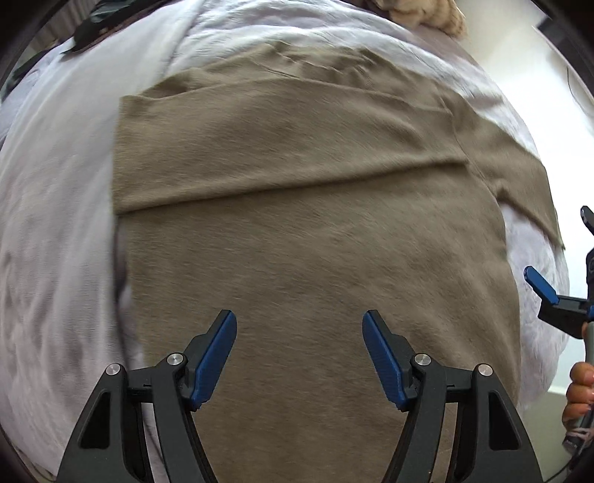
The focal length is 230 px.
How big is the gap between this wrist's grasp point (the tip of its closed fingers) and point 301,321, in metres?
0.026

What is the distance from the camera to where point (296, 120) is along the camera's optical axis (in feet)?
0.602

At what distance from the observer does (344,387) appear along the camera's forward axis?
0.470ft

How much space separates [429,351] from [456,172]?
0.190m

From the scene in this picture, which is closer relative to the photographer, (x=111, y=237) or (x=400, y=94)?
(x=111, y=237)

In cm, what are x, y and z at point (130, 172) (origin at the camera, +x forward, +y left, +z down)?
(15.1, 14.8, -6.9)

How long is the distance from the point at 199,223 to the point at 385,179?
0.524 ft

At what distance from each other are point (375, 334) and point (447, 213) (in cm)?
16.3

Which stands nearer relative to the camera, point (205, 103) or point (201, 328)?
point (201, 328)

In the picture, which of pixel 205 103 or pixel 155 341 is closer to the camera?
pixel 155 341

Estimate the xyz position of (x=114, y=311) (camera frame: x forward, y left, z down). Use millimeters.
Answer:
(129, 144, 46)

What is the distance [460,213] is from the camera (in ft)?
0.616

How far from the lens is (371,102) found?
19.9 cm

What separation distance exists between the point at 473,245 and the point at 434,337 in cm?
10.3

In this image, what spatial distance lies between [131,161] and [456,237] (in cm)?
31.2

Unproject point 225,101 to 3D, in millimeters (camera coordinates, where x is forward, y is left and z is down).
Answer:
(174, 70, -142)

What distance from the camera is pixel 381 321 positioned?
0.095 m

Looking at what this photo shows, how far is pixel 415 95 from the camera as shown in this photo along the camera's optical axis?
0.207 m

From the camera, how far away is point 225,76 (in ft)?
0.607

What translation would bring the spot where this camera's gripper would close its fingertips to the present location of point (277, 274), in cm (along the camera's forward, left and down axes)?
(2.6, 1.5, -1.9)

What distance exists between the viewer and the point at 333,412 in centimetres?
13.8

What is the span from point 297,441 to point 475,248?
238 millimetres

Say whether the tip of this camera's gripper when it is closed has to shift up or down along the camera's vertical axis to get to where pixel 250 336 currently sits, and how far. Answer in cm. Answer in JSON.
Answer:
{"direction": "down", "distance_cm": 2.4}

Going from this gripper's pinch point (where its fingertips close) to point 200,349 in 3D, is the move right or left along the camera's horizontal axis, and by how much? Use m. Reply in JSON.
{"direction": "left", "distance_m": 0.038}

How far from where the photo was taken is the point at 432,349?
154 mm
